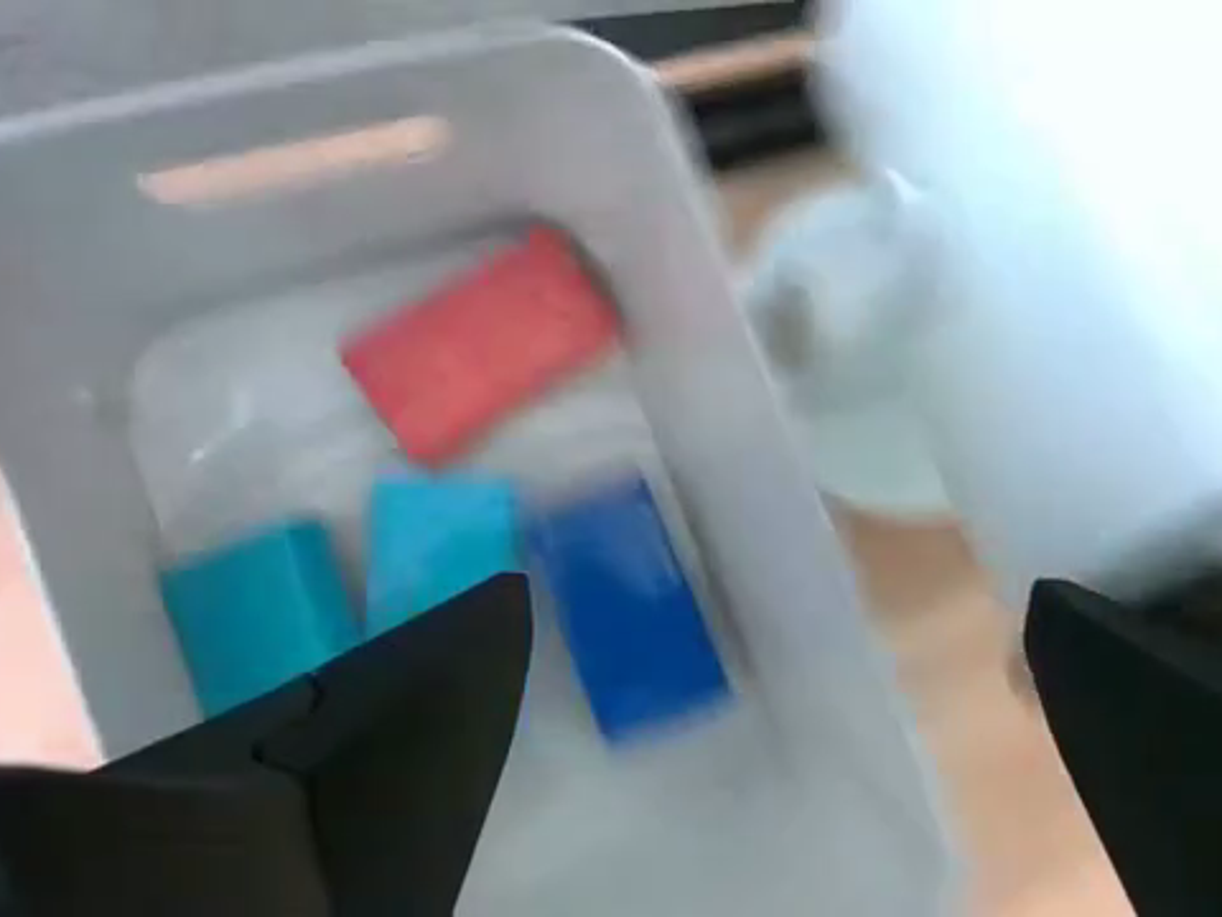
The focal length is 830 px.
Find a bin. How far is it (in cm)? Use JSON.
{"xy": [31, 281], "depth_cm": 15.5}
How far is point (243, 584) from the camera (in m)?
0.181
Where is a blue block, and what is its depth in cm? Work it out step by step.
Pixel: (625, 612)
Endpoints: (583, 495), (669, 721)
Size in pixels = sqrt((669 - 583)^2 + (721 - 495)^2) = 242 px
Real size: about 6.1 cm
Depth = focal length * real size / size in pixels = 830 * 6.1 / 242 = 20.9 cm
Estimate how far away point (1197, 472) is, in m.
0.122
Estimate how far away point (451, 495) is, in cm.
20.0
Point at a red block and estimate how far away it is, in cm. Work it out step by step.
Pixel: (482, 345)
Endpoints: (377, 413), (591, 275)
Size in pixels = sqrt((591 - 377)^2 + (413 - 275)^2) = 255 px
Real size: about 6.3 cm
Depth = focal length * real size / size in pixels = 830 * 6.3 / 255 = 20.5 cm
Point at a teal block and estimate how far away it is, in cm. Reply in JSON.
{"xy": [260, 612], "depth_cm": 18.1}
